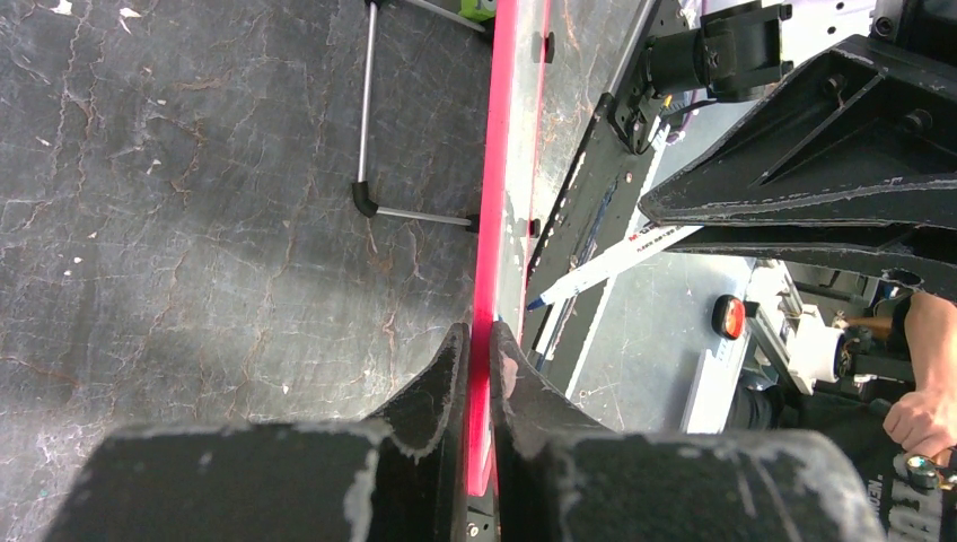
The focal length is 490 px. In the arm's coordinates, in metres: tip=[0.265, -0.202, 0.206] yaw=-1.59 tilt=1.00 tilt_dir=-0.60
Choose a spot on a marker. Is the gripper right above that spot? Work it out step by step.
Marker: pixel (656, 237)
Where the gripper would land: (272, 281)
Gap right in the picture: about 0.068 m
Gap up in the picture: about 0.027 m
Picture right, in the arm's axes = (cos(yaw), sin(yaw)) = (cos(-1.59), sin(-1.59)) = (-0.019, -1.000)
Picture up, in the arm's axes = (-sin(yaw), cos(yaw)) = (1.000, -0.019)
Move = gap right * picture right + gap up * picture up = 0.068 * (-0.019, -1.000) + 0.027 * (1.000, -0.019) = (0.026, -0.069) m
New position = tip + move = (0.265, -0.202) + (0.026, -0.069) = (0.291, -0.271) m
Length of the move = sqrt(0.026^2 + (-0.069)^2) = 0.074 m
Lined up (within 0.02 m)? 0.074 >= 0.02, so no
